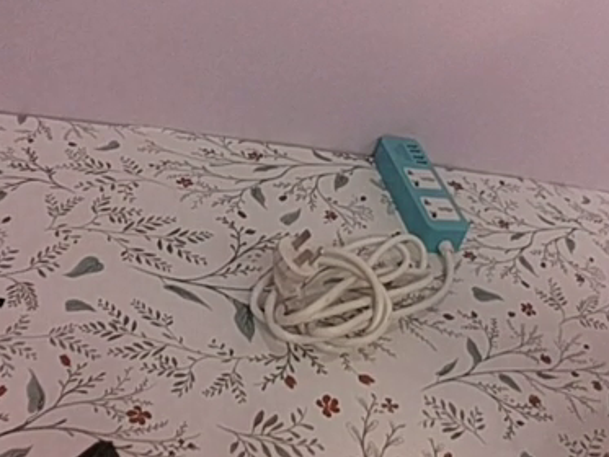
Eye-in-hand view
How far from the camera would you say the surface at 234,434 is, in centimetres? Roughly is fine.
34 centimetres
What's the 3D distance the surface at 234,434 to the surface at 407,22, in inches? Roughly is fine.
17 inches
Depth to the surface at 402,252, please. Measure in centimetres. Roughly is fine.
49 centimetres
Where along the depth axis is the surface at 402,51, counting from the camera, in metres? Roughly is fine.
0.56 metres
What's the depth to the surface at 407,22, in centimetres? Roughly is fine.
53 centimetres
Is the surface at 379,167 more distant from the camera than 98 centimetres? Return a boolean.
False
